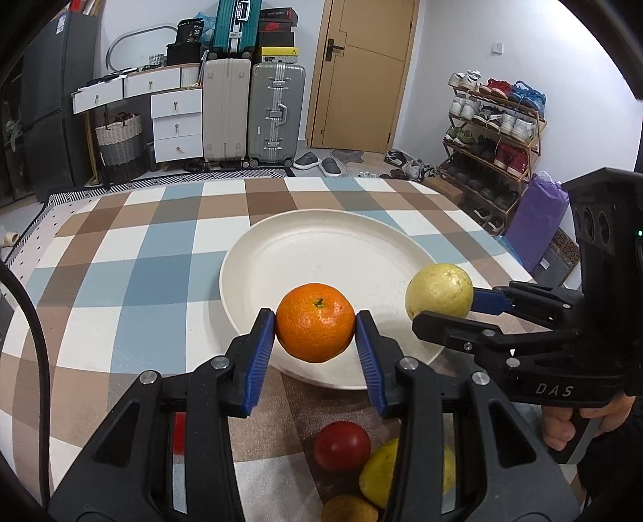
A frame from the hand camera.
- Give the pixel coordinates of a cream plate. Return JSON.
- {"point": [257, 261]}
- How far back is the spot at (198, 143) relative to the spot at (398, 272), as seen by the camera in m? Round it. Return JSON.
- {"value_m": 1.3}
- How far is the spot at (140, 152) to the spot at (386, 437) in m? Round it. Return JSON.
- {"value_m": 2.1}
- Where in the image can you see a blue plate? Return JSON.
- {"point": null}
